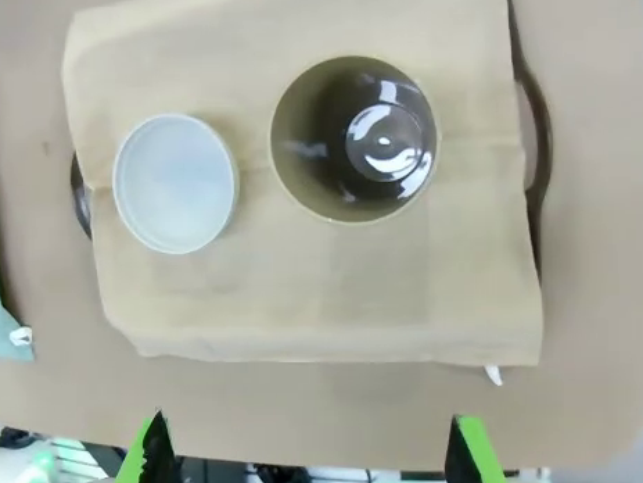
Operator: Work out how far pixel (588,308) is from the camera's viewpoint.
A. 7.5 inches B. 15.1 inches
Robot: B. 15.1 inches
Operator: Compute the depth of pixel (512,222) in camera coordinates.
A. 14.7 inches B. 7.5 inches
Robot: A. 14.7 inches
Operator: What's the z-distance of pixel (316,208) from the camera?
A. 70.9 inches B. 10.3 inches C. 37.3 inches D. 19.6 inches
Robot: B. 10.3 inches
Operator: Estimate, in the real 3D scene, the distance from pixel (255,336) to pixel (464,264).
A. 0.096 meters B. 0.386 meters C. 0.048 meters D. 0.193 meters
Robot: D. 0.193 meters
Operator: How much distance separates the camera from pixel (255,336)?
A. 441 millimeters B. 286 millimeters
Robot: A. 441 millimeters
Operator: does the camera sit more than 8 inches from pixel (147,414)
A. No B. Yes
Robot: B. Yes
